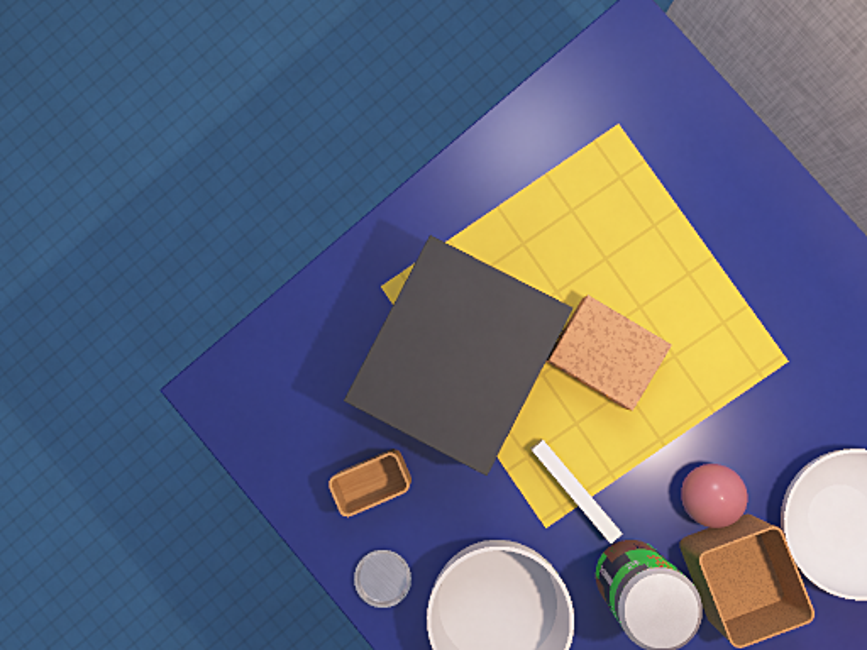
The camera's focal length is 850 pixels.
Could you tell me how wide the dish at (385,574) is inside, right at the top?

~5.0 centimetres

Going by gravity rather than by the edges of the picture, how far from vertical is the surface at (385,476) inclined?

~90 deg

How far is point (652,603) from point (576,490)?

~13.3 centimetres

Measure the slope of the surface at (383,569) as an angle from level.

~0 deg

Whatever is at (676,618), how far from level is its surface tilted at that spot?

~0 deg

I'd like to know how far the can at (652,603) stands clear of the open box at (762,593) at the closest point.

~1.9 centimetres

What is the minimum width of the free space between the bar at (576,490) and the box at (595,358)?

~6.4 centimetres

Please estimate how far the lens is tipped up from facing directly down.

~4 deg

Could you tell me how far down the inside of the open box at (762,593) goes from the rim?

~6.4 centimetres

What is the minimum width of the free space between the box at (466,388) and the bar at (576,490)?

~3.1 centimetres

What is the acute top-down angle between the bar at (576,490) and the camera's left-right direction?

~50 deg

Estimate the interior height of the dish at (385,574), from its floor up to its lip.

~0.6 centimetres

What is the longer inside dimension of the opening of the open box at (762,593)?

~8.2 centimetres

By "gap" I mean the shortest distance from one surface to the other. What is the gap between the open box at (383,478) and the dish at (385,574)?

~4.1 centimetres

